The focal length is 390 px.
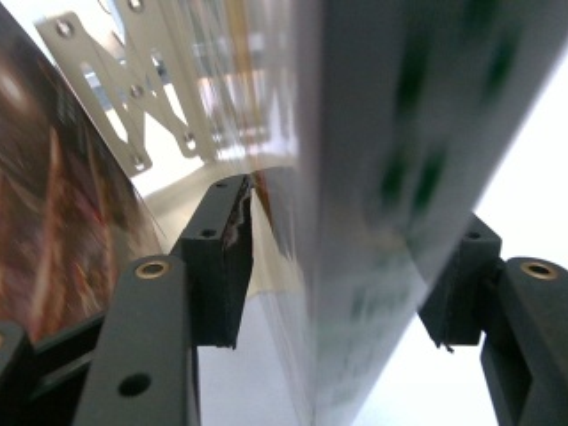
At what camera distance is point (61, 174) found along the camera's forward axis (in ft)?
0.603

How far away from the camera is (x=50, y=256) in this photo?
0.153m

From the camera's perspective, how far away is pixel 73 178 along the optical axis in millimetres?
194

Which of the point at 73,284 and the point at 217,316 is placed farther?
the point at 73,284

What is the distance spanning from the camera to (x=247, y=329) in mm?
260

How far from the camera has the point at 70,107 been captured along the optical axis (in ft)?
0.730

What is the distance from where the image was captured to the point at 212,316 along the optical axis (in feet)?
0.274

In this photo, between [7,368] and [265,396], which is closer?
[7,368]

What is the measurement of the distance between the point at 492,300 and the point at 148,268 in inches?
2.72

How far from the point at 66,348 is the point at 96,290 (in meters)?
0.117

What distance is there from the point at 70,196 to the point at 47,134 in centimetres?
3.2

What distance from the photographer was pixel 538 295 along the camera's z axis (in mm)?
64

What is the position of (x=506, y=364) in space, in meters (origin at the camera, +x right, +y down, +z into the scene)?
(0.042, 0.029, 0.070)

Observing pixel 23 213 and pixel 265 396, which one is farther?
pixel 265 396

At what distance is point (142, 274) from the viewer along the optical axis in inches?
2.92

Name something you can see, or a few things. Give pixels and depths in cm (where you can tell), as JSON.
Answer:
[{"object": "brown cover", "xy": [2, 194], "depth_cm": 13.9}, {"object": "metal lattice bracket", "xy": [128, 98], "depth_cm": 27.7}, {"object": "green-and-white book", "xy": [386, 178]}]

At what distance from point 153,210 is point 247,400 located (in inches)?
6.85

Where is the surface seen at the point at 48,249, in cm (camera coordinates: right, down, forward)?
(-9.2, 1.4, 15.3)
